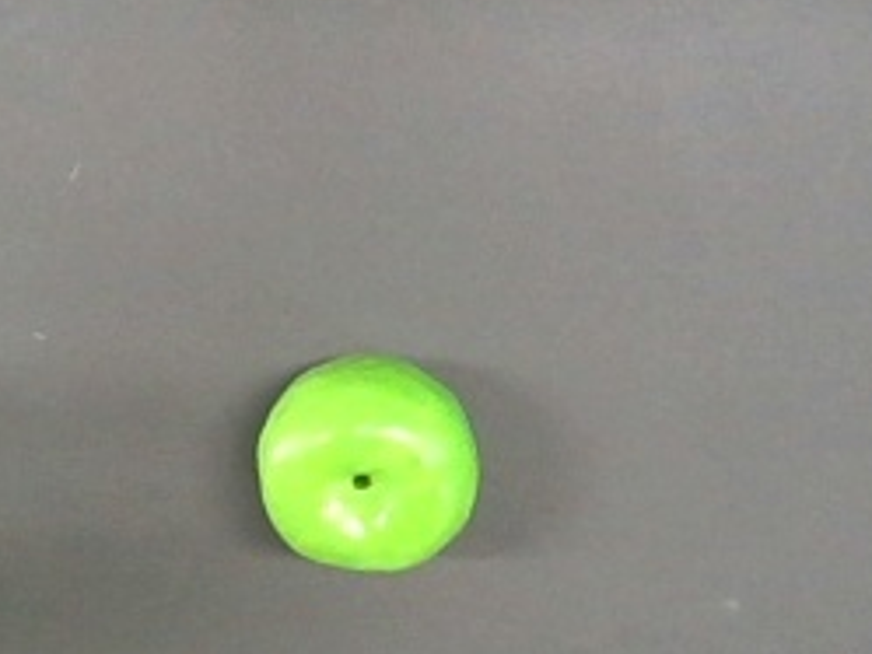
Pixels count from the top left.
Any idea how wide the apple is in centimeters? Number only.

8

